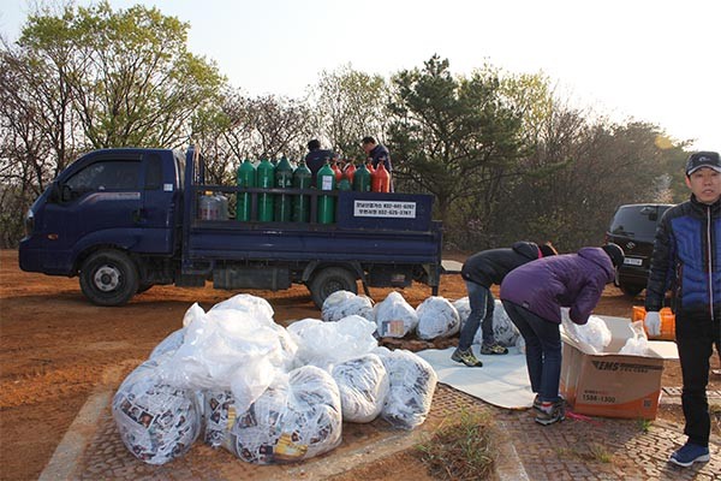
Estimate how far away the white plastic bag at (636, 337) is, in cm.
440.2
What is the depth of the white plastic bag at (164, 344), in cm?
423.4
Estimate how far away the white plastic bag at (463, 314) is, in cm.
677.3
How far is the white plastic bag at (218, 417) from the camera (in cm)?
338.1
